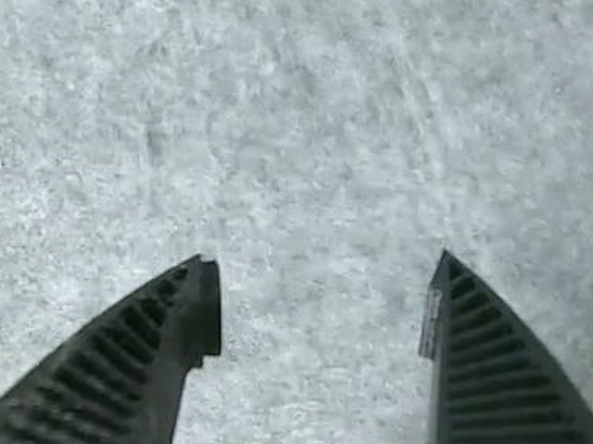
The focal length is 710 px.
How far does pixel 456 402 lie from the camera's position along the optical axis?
0.317 feet

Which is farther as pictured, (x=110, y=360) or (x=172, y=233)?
(x=172, y=233)

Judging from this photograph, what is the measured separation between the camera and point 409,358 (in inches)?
10.70

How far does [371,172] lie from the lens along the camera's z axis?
0.826ft

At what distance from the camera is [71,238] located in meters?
0.27

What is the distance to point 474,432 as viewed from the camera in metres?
0.09

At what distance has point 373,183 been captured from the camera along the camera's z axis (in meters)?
0.25

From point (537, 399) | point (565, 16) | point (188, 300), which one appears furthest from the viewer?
point (565, 16)

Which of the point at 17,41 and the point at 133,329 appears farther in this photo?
the point at 17,41

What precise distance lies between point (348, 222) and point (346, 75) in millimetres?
53

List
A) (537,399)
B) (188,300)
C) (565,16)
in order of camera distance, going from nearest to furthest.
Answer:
(537,399), (188,300), (565,16)

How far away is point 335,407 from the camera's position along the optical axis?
28.2 centimetres

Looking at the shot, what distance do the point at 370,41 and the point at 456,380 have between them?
6.31 inches

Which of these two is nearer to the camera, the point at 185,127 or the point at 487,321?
the point at 487,321

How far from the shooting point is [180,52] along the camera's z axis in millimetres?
246

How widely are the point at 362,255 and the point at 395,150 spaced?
41 mm

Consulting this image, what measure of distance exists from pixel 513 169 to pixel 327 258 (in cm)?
7.2

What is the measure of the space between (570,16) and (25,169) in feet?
0.65

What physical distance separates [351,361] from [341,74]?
0.11 meters

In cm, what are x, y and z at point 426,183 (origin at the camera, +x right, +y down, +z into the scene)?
(4.6, -1.4, 25.1)

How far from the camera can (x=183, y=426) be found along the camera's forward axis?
292mm

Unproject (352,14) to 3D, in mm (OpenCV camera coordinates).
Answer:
(19, -70, 236)

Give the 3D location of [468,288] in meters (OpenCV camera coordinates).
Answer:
(0.029, 0.011, 0.123)
